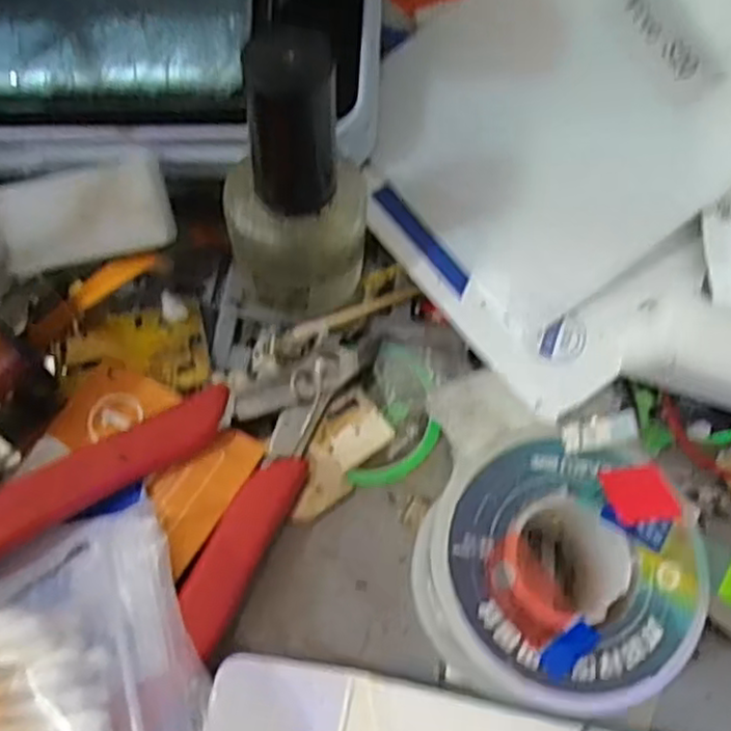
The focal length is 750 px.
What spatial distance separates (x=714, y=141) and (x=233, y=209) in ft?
0.403

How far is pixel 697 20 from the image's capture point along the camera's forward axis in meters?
0.194

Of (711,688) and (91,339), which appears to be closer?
(711,688)

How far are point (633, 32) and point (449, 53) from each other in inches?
1.90

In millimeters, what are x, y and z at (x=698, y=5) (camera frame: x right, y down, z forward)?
(87, -94, 195)

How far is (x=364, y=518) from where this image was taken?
0.180 m

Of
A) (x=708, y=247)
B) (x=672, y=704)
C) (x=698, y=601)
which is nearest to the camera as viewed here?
(x=698, y=601)

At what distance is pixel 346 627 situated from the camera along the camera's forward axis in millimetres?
169

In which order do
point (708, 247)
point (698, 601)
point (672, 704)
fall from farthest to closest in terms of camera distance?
1. point (708, 247)
2. point (672, 704)
3. point (698, 601)

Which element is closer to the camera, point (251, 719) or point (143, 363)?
point (251, 719)

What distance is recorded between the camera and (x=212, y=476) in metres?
0.178

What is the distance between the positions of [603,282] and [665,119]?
4.7 centimetres

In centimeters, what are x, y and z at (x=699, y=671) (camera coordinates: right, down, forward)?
(7.6, 7.0, 17.0)

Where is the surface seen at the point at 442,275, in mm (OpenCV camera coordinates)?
(19, -22, 187)

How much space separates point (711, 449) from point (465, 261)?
0.080 metres

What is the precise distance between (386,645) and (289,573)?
0.090 ft

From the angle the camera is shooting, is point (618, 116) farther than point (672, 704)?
Yes

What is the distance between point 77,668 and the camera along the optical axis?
0.142 metres

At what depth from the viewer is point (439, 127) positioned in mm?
195

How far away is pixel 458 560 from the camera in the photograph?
14.5 centimetres

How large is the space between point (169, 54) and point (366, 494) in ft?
0.374

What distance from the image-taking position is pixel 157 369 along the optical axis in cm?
19.1

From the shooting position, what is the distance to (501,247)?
7.39 inches
